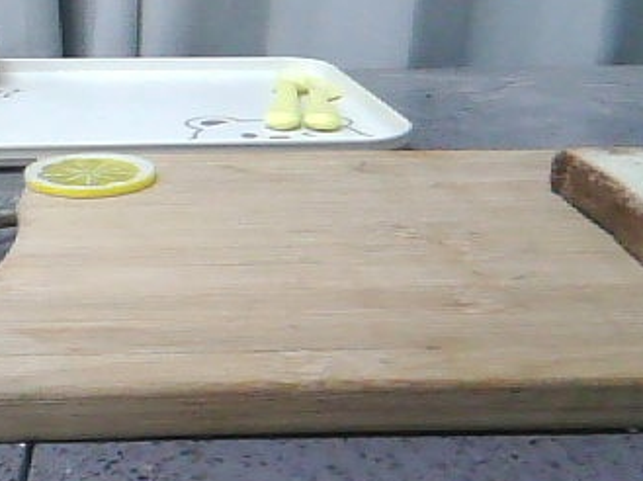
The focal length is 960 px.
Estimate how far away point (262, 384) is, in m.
0.26
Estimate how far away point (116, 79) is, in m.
0.73
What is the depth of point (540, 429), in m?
0.26
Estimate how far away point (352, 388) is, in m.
0.26
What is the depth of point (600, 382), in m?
0.26
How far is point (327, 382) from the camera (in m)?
0.26
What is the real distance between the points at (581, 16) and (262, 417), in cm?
68.3
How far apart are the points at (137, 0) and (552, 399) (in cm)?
60.3
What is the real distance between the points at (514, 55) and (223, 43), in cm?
26.0
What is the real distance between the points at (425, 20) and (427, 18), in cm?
0.3
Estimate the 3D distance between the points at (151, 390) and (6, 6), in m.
0.59
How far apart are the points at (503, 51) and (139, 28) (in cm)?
32.9
